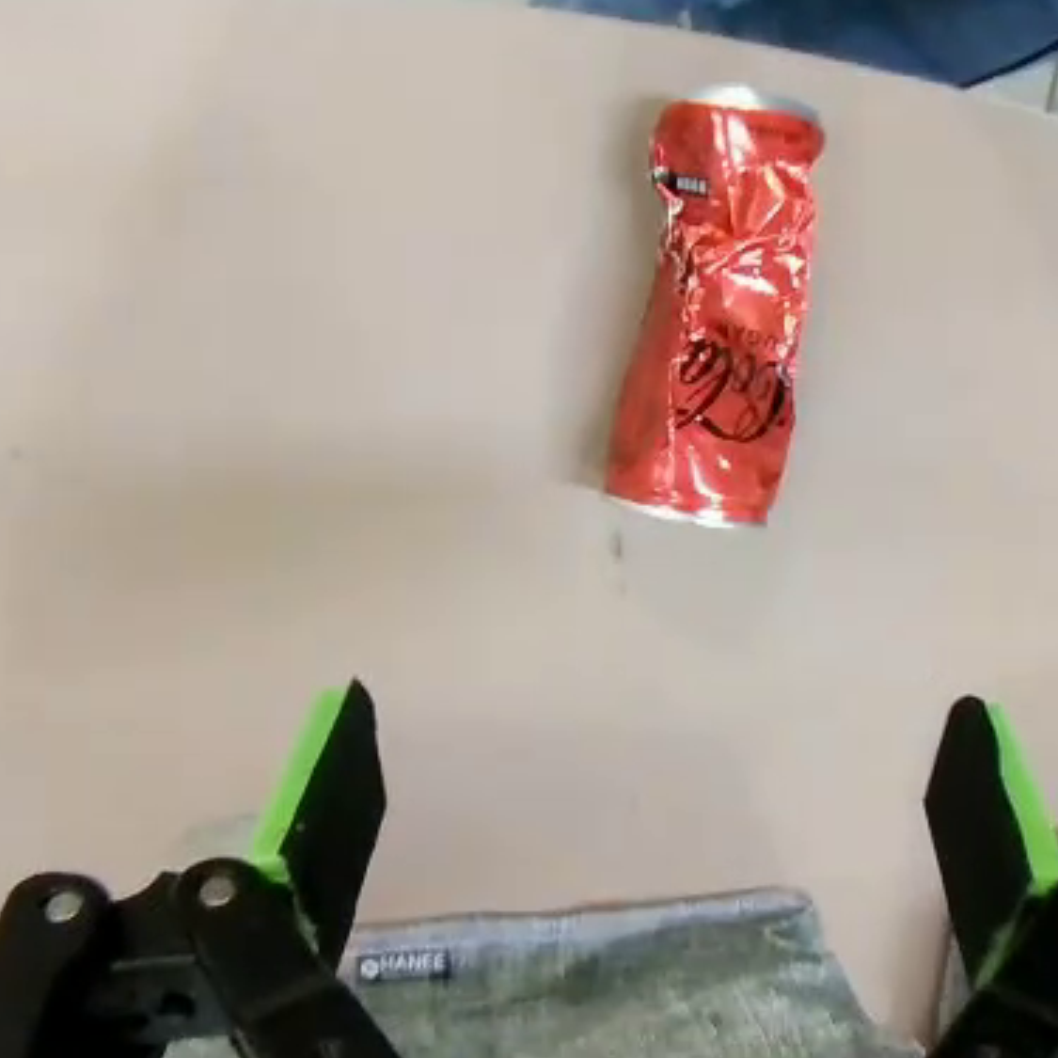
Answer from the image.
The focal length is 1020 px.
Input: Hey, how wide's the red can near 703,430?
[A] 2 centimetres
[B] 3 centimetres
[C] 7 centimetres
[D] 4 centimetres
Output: D
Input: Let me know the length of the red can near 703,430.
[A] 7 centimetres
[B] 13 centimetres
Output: B
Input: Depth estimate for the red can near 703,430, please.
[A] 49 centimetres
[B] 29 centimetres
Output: B
